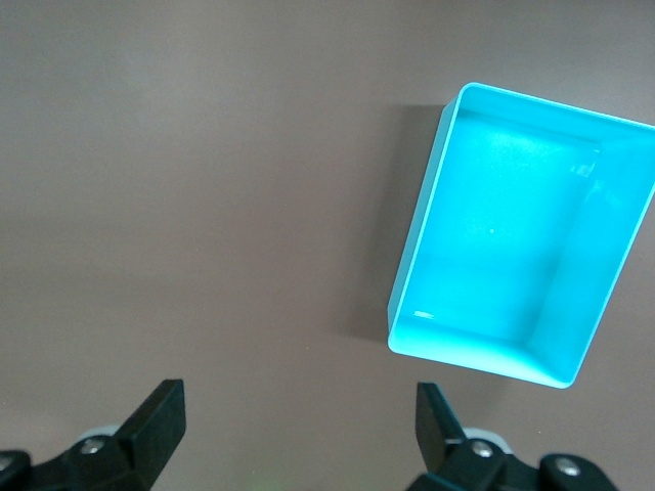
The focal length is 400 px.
range to point column 76, row 167:
21.5 inches.
point column 221, row 172 → point column 209, row 152 length:
1.2 inches.
depth of point column 436, row 140:
19.8 inches.
